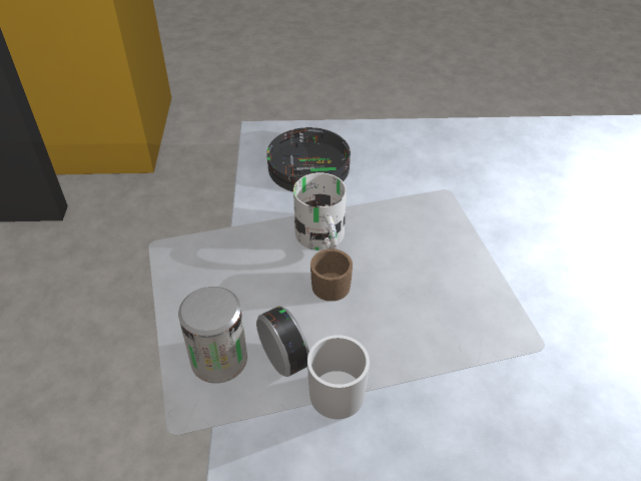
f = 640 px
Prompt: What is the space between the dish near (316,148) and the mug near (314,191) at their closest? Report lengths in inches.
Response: about 2.1 inches

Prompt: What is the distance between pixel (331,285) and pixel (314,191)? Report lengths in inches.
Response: about 7.0 inches

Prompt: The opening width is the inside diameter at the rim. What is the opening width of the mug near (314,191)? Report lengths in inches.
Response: about 2.9 inches

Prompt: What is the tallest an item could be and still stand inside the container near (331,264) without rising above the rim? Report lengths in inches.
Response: about 1.8 inches

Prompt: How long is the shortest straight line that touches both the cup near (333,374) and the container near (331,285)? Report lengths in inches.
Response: about 4.4 inches

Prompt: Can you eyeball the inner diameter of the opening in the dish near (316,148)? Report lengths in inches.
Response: about 5.4 inches

